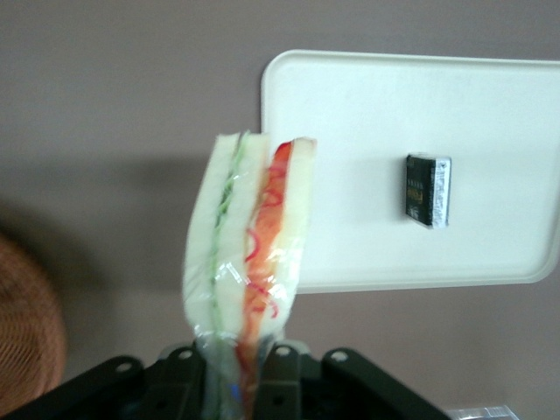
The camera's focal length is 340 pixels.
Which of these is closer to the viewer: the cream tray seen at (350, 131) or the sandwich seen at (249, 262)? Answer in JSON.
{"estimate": "sandwich"}
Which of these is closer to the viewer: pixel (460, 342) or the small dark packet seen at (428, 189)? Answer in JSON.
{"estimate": "small dark packet seen at (428, 189)"}
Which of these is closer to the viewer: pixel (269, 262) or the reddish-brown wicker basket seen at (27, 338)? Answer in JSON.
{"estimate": "pixel (269, 262)"}
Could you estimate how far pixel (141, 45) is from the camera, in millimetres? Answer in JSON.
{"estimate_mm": 338}
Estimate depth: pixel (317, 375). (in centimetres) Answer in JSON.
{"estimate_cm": 11.0}
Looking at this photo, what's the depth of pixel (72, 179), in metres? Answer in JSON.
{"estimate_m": 0.362}
